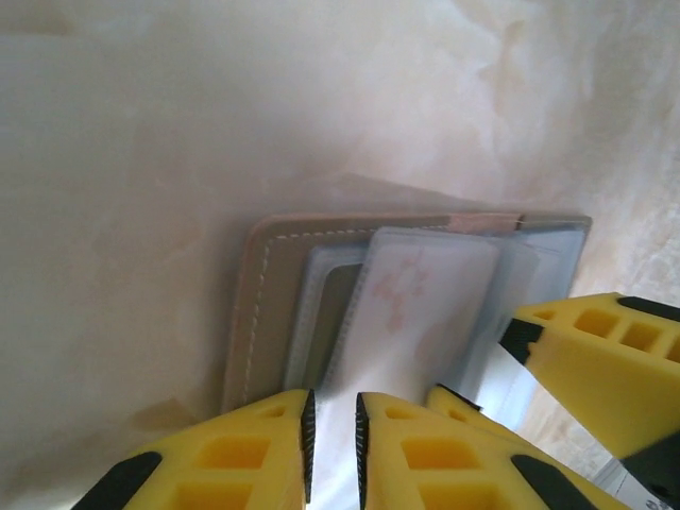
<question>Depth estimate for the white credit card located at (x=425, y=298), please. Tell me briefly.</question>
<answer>The range from the camera to the white credit card located at (x=425, y=298) is 11.5 centimetres.</answer>
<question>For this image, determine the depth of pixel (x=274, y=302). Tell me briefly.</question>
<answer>Along the camera's viewing axis, pixel (x=274, y=302) is 8.6 centimetres out.</answer>
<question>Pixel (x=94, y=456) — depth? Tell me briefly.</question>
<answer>Pixel (x=94, y=456) lies at roughly 7.7 centimetres from the camera.</answer>
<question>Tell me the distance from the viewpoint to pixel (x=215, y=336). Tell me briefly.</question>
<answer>The distance between the lens and pixel (x=215, y=336) is 8.4 centimetres.</answer>
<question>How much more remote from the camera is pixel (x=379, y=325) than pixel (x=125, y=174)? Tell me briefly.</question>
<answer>From the viewpoint, pixel (x=379, y=325) is farther than pixel (x=125, y=174) by approximately 4.3 centimetres.</answer>
